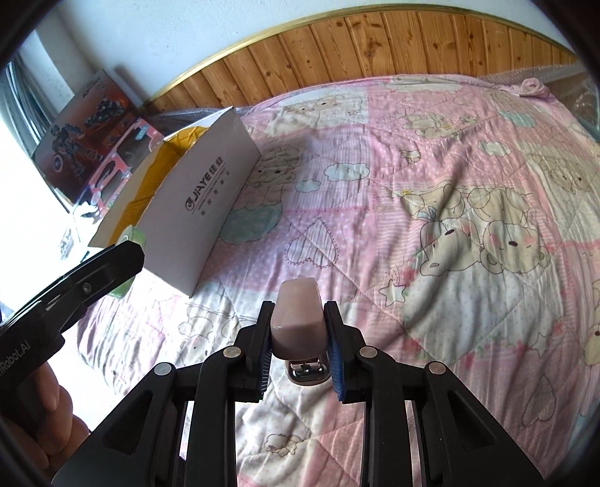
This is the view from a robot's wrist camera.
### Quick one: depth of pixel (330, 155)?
roughly 351 millimetres

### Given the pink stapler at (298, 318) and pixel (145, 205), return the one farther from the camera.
pixel (145, 205)

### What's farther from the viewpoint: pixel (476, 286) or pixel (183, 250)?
pixel (183, 250)

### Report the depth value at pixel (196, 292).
roughly 293 millimetres

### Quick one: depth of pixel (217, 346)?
roughly 234 millimetres

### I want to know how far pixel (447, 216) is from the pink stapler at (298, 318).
roughly 222 millimetres

